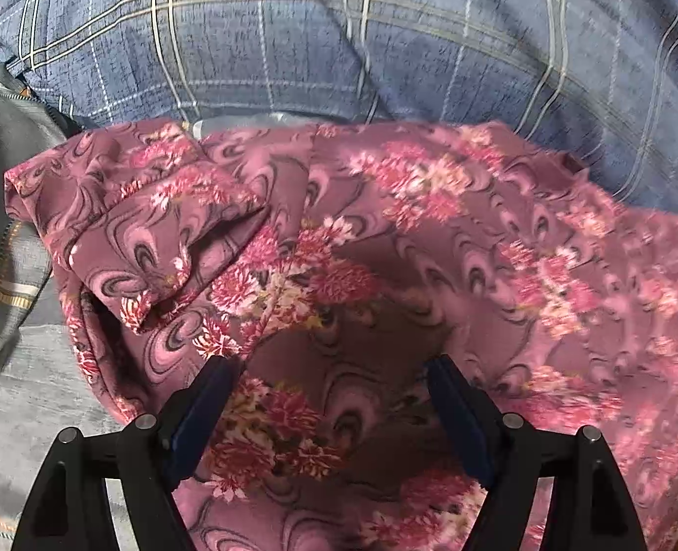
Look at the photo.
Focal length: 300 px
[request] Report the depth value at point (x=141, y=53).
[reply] Around 0.145 m.
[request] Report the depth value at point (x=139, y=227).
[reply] Around 0.128 m.
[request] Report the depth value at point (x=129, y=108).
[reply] Around 0.178 m.
